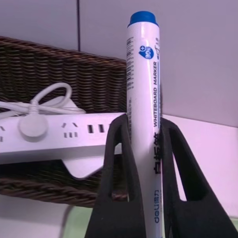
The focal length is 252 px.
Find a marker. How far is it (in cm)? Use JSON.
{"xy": [144, 106], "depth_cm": 12.1}
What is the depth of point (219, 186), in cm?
39.0
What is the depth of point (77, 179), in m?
0.332
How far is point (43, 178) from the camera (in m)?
0.348
